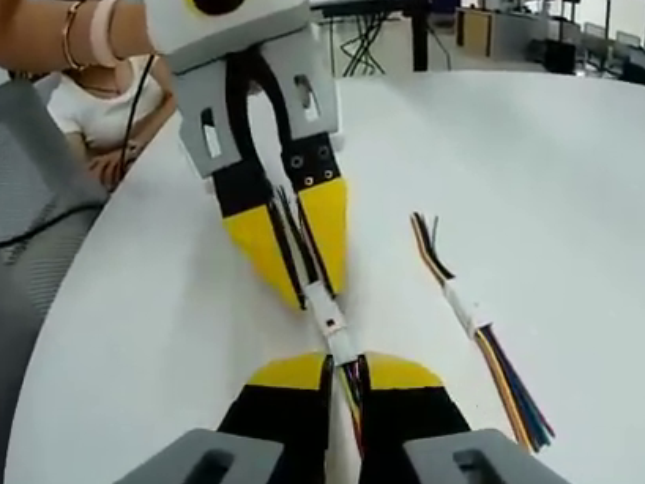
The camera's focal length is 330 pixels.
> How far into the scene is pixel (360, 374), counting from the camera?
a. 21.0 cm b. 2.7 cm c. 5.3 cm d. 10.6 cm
d
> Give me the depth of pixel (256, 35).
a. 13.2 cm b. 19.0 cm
a
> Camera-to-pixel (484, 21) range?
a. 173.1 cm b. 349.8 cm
b
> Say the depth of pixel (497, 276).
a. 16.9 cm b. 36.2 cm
a
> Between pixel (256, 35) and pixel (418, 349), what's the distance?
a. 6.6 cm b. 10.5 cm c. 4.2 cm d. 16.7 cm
d
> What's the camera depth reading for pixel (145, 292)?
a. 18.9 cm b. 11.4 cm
a
